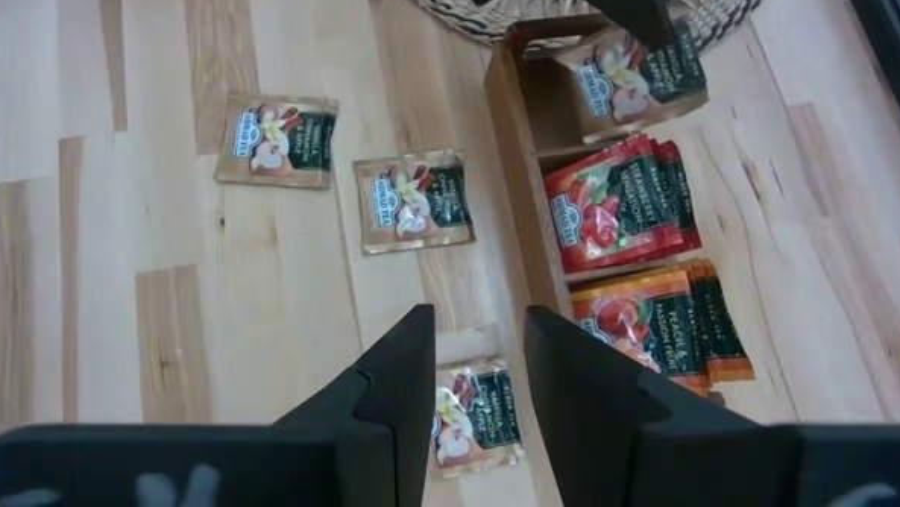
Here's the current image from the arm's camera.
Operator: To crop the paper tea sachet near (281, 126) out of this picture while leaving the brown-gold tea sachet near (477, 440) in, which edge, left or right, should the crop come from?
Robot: left
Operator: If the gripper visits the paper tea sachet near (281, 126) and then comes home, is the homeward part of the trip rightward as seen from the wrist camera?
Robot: yes
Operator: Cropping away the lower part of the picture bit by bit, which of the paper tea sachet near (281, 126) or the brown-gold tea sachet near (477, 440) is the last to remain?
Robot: the paper tea sachet
